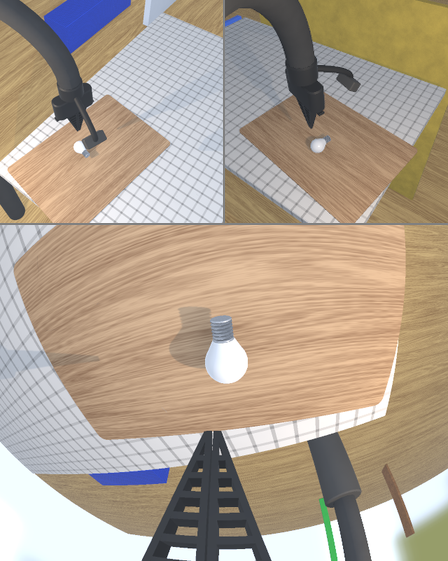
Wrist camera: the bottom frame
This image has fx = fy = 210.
- which nearer point 404,347 vs point 134,305: Point 134,305.
- which nearer point 367,250 vs point 355,334: Point 367,250.
- which nearer point 31,342 vs point 108,261: Point 108,261.
